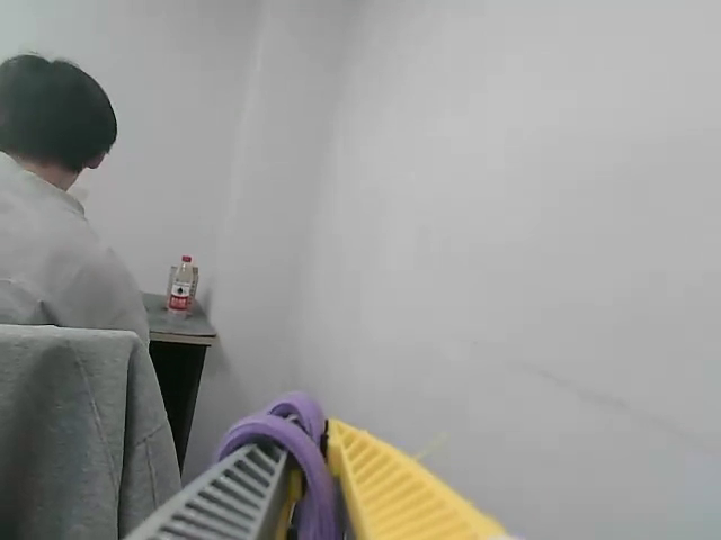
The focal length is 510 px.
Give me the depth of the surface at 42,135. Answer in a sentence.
Seen from the camera, the surface at 42,135 lies at a depth of 75.5 cm.

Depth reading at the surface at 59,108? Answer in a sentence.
The camera sees the surface at 59,108 at a depth of 76.0 cm.

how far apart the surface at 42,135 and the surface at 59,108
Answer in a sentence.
The distance from the surface at 42,135 to the surface at 59,108 is 4.7 cm.

